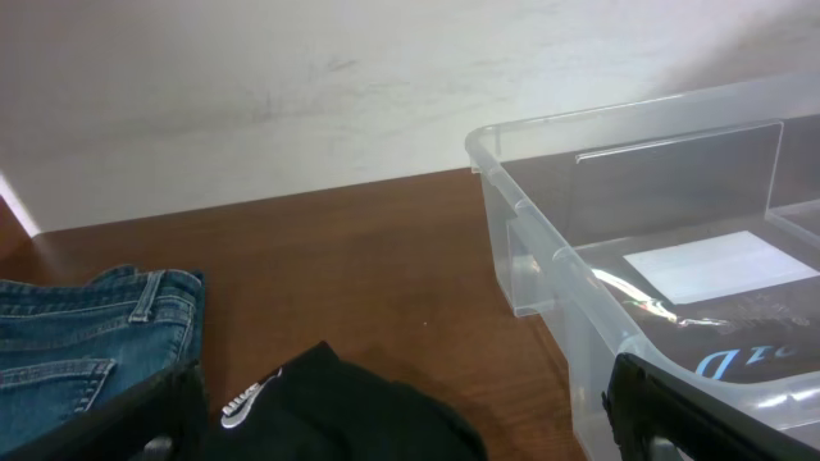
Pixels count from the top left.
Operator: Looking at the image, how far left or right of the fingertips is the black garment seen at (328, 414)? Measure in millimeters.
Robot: About 47 millimeters left, I think.
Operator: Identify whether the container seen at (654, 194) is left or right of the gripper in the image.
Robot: Going by the photo, right.
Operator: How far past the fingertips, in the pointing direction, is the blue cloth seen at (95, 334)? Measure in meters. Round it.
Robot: 0.19 meters more.
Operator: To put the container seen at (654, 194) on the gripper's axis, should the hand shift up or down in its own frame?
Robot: For pointing at the container seen at (654, 194), the required vertical shift in gripper coordinates is down.
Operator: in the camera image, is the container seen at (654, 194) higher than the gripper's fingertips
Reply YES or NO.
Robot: YES.
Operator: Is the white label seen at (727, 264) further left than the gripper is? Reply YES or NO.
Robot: NO
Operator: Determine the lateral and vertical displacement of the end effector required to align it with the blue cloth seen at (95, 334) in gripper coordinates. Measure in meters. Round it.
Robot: To line the gripper up with the blue cloth seen at (95, 334) in its own frame, it should move 0.25 meters left and 0.15 meters down.
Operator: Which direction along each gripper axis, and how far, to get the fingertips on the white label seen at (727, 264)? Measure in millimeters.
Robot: Using the gripper's own axes, the move from the fingertips to the white label seen at (727, 264) is 269 millimeters right, 107 millimeters down and 233 millimeters forward.
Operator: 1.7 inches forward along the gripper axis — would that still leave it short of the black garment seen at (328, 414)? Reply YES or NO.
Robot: YES
